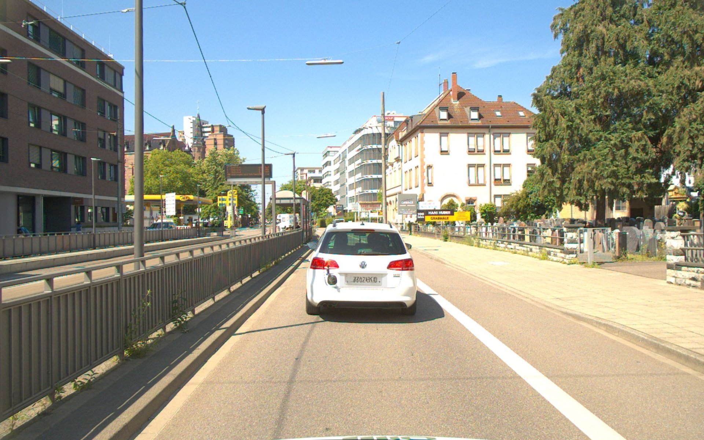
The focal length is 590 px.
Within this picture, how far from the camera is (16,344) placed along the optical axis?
400 cm

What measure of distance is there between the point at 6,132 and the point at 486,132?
154 ft

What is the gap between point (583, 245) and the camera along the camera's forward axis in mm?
20846

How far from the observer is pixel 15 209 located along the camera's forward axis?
42.3 m

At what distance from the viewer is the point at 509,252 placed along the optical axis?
2324cm

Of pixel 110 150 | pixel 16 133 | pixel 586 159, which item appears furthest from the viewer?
pixel 110 150

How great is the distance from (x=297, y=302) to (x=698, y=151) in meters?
23.0

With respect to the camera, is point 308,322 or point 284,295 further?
point 284,295

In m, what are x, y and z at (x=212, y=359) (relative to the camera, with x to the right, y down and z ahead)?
(-1.58, 1.47, 6.42)

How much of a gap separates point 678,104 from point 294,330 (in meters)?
25.8

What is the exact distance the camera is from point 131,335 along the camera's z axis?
19.8ft

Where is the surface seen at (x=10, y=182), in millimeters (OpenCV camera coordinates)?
(-24118, -2251, 41159)

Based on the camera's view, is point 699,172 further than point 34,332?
Yes

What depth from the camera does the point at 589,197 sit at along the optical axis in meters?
25.9

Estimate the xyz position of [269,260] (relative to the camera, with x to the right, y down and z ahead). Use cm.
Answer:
(-262, 125, 1753)

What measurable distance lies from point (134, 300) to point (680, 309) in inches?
312

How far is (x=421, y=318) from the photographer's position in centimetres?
898

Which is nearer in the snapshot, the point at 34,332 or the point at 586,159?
the point at 34,332

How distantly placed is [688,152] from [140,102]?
2636 centimetres

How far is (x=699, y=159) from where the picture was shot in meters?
26.3

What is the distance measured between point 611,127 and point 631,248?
7.41m

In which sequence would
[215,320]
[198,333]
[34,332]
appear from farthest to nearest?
[215,320] → [198,333] → [34,332]

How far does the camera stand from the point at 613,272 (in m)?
14.8
